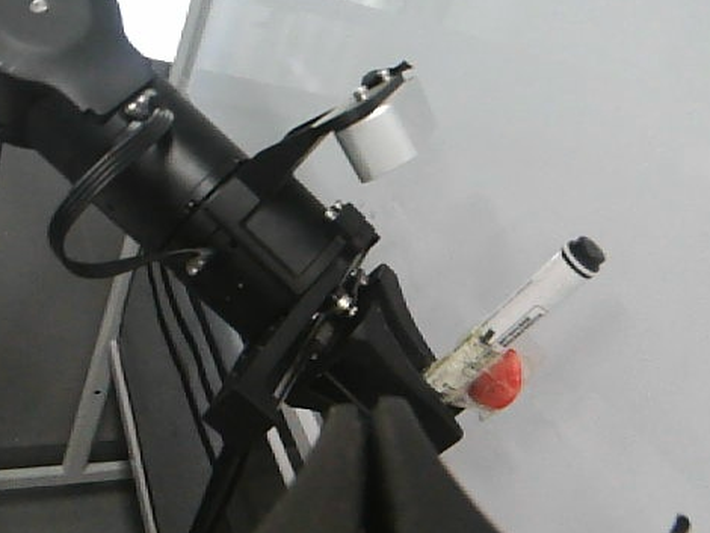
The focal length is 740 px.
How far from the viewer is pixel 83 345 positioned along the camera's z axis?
1151 millimetres

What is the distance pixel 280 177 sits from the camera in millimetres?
279

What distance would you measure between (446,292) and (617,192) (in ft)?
0.432

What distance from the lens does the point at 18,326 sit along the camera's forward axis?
42.94 inches

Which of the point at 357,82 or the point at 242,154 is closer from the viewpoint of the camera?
the point at 242,154

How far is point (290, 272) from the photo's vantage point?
0.278 m

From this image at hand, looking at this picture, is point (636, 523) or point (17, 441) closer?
point (636, 523)

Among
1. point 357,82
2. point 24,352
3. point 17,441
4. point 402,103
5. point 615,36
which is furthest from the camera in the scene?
point 17,441

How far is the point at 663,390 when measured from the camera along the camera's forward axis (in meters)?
0.307

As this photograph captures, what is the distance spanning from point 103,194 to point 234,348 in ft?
1.404

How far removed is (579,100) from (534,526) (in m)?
0.210

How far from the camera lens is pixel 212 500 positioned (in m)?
0.737

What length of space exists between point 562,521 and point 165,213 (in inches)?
9.11

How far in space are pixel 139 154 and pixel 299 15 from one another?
1.341 feet

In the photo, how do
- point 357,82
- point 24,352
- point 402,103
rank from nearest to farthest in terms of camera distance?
point 402,103 → point 357,82 → point 24,352

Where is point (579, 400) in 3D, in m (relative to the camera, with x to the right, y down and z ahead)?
(0.105, 0.063, 0.345)

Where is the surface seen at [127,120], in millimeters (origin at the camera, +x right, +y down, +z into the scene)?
(-83, -54, 275)

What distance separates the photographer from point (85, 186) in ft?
0.864

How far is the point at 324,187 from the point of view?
0.582 meters

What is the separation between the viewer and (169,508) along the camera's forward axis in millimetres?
830

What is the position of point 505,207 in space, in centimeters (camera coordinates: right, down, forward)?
(8.1, -3.2, 39.7)

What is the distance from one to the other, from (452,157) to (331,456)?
362 mm

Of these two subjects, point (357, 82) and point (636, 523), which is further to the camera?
point (357, 82)
